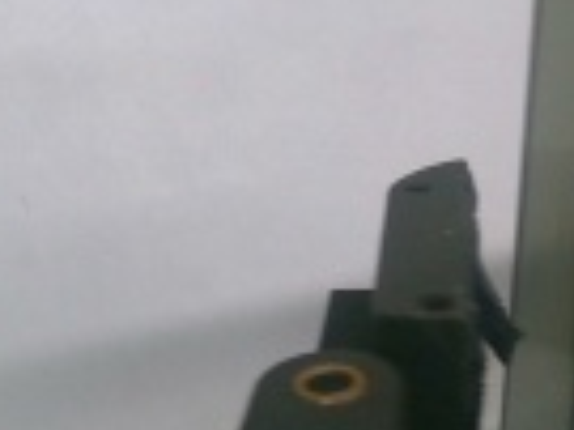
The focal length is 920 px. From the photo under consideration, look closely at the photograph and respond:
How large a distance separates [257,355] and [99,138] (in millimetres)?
52

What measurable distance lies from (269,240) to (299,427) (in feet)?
0.361

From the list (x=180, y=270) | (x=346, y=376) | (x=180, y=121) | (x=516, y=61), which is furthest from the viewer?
(x=516, y=61)

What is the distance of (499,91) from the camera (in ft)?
0.734

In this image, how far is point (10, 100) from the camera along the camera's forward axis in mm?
179

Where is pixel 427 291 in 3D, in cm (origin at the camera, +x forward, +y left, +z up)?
(8.2, -1.3, -0.7)

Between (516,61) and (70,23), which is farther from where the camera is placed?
(516,61)

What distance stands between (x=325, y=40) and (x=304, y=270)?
0.216 feet

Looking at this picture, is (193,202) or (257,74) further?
(257,74)

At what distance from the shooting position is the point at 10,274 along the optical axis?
0.516 feet

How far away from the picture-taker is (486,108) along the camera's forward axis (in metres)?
0.219

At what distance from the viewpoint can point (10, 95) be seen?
17.9cm

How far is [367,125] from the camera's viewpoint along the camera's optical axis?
0.203m

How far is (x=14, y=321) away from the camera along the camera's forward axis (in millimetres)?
153

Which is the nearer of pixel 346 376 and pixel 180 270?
pixel 346 376

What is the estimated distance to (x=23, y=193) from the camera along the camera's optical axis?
6.58 inches

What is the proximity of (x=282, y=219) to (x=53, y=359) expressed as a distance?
0.051m

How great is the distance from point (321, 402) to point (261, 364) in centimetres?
9.1

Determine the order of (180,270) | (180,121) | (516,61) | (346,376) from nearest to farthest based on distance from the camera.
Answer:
(346,376), (180,270), (180,121), (516,61)

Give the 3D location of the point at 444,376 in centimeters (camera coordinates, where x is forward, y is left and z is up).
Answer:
(7.6, -1.3, -1.3)

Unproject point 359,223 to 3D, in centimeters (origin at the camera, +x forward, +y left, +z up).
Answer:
(18.5, -1.5, -0.2)

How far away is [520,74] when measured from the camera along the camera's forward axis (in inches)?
9.13
